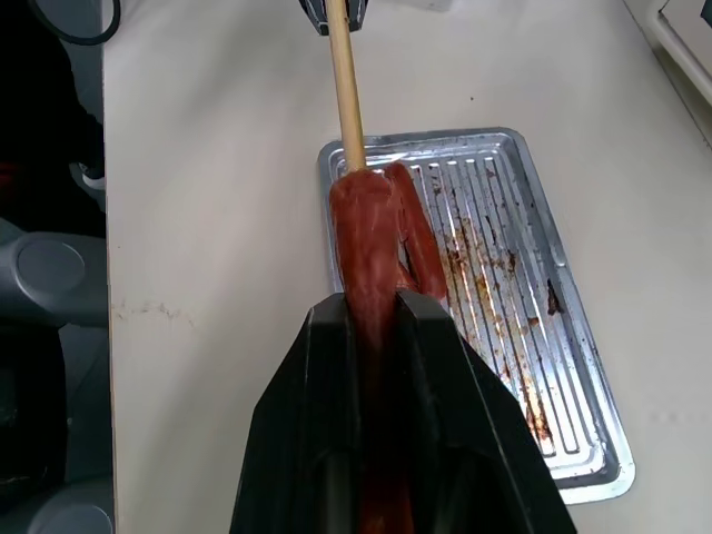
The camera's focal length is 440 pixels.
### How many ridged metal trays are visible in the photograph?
There is one ridged metal tray.

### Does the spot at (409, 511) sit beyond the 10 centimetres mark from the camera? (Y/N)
N

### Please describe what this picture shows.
A black gripper is positioned over a pale tabletop, with reddish-brown sausage-like items and a light wooden stick in front of it beside a stained, ridged metal tray.

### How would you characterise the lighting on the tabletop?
Fairly even indoor lighting with soft shadows

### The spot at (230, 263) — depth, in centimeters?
Approx. 28.2 centimetres

